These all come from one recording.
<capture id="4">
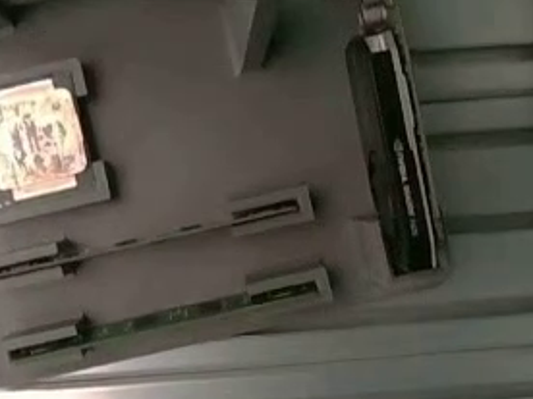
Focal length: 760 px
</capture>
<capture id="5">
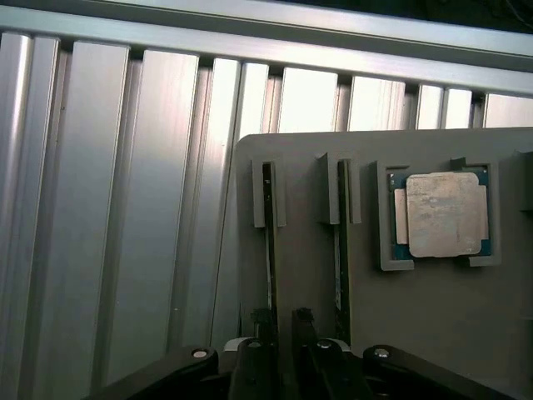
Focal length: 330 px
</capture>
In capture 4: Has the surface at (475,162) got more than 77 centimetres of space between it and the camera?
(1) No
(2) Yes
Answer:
1
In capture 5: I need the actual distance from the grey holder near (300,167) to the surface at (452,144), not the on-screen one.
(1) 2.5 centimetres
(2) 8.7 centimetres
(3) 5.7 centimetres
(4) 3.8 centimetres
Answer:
2
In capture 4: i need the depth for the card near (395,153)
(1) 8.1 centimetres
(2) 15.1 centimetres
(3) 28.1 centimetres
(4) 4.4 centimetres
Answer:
3
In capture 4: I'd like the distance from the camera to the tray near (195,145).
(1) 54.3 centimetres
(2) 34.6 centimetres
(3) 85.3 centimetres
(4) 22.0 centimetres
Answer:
2
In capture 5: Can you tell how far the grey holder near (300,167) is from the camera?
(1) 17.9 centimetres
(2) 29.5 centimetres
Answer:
1
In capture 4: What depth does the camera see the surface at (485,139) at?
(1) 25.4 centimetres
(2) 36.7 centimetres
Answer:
2
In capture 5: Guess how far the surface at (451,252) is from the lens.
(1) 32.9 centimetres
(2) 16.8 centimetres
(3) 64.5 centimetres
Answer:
2
